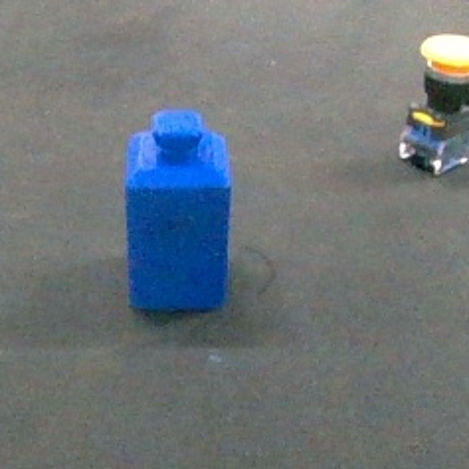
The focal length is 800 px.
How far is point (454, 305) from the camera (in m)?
0.39
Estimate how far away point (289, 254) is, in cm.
42.0
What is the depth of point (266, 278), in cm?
40.3
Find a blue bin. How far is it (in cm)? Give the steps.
Pixel: (177, 161)
Endpoints: (178, 111), (178, 309)
Size in the image = 309 - 111 = 198 px
Physical size ≈ 9.4 cm
Distance = focal length × physical size / size in the image = 800 × 9.4 / 198 = 38.0 cm
